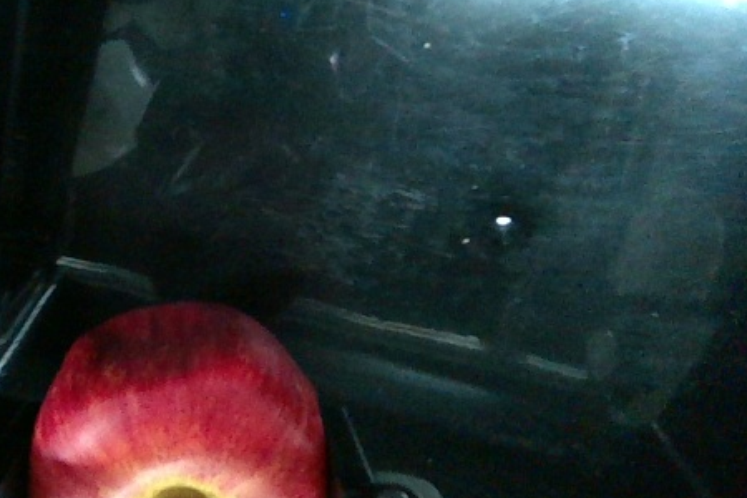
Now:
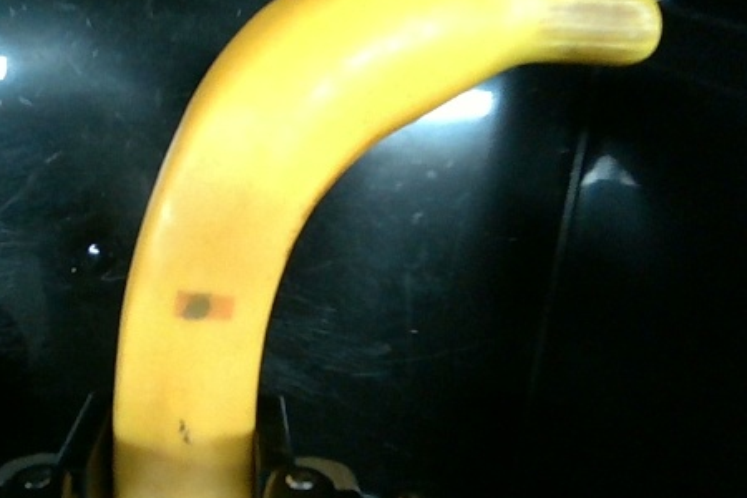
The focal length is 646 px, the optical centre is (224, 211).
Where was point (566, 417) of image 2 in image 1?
out of view
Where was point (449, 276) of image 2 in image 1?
out of view
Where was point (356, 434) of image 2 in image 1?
[717, 430]
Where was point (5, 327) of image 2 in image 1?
[374, 288]
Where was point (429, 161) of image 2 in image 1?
out of view
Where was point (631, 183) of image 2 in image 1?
out of view
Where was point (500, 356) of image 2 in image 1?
out of view
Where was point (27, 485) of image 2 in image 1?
on the gripper
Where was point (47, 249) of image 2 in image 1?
[440, 216]
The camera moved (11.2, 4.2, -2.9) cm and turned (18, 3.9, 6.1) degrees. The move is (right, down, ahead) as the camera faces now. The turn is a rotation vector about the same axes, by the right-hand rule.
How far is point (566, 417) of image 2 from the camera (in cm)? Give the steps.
Same point in image 1: out of view, so can't triangulate
Depth ≈ 19.6 cm
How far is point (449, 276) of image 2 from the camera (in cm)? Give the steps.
Same point in image 1: out of view, so can't triangulate
Depth ≈ 21.1 cm
